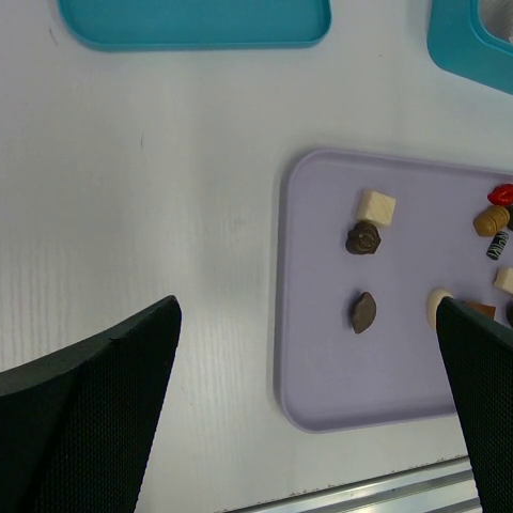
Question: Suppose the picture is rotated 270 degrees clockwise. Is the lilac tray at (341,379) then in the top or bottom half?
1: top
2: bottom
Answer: 1

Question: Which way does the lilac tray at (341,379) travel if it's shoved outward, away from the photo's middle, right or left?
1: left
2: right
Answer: 2

